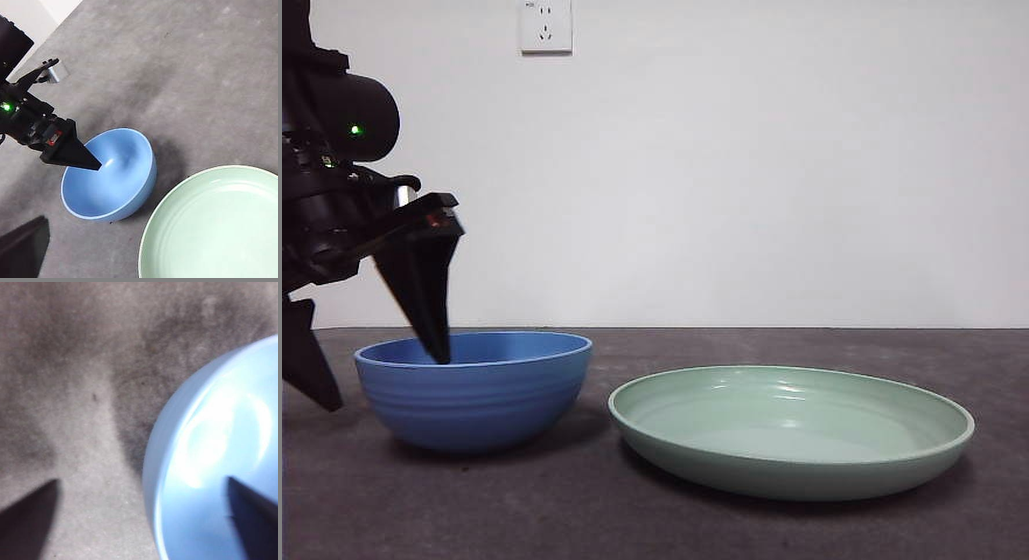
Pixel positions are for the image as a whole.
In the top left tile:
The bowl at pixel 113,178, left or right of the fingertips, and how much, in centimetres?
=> 9.2 centimetres to the left, more or less.
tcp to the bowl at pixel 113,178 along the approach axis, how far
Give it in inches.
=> 13.6 inches.
